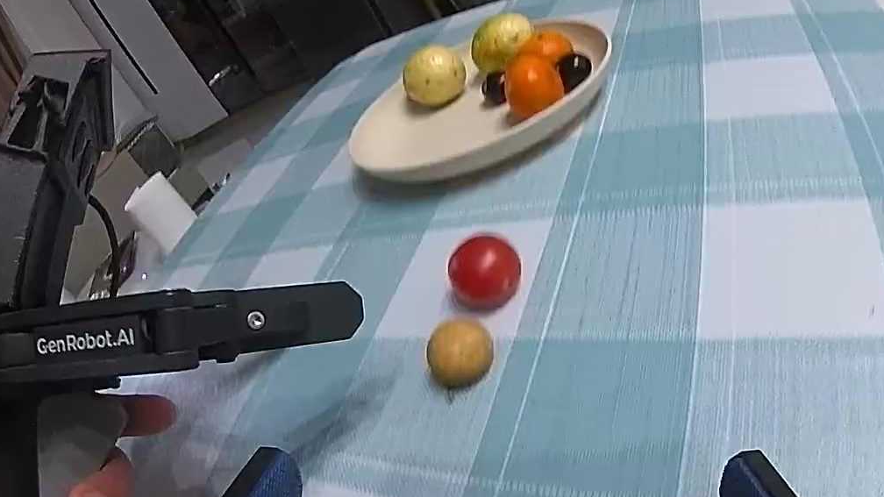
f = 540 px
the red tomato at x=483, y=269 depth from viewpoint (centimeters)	22.2
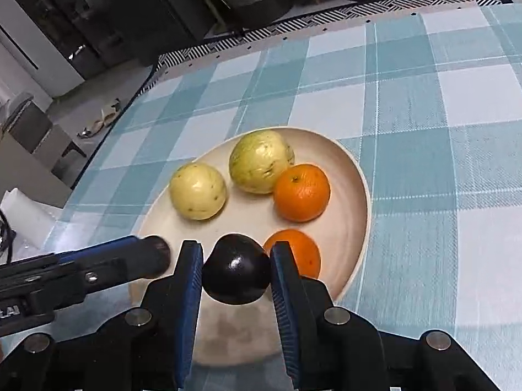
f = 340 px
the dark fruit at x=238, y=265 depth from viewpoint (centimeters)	11.5
